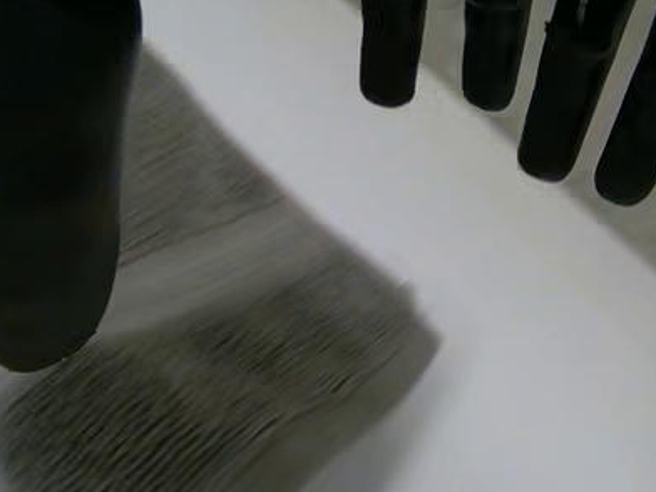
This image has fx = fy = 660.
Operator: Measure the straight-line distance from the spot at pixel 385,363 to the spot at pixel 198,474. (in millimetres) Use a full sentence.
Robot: The straight-line distance between the spot at pixel 385,363 and the spot at pixel 198,474 is 107 mm.
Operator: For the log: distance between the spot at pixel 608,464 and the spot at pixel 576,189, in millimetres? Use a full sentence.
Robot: The segment joining the spot at pixel 608,464 and the spot at pixel 576,189 has a length of 355 mm.
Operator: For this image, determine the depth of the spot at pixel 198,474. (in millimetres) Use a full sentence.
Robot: The spot at pixel 198,474 lies at roughly 204 mm from the camera.
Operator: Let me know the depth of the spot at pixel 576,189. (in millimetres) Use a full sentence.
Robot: The spot at pixel 576,189 sits 624 mm from the camera.
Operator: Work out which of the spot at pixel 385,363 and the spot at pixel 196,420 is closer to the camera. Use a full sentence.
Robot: Comparing how far the spot at pixel 385,363 and the spot at pixel 196,420 are from the camera, the nearer is the spot at pixel 196,420.
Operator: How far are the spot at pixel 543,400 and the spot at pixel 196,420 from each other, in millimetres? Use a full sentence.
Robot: The vector from the spot at pixel 543,400 to the spot at pixel 196,420 has a length of 194 mm.
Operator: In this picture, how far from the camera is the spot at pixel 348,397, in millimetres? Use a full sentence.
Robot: The range from the camera to the spot at pixel 348,397 is 259 mm.
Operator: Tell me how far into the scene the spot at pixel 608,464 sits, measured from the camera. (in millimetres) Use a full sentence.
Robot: Seen from the camera, the spot at pixel 608,464 lies at a depth of 325 mm.
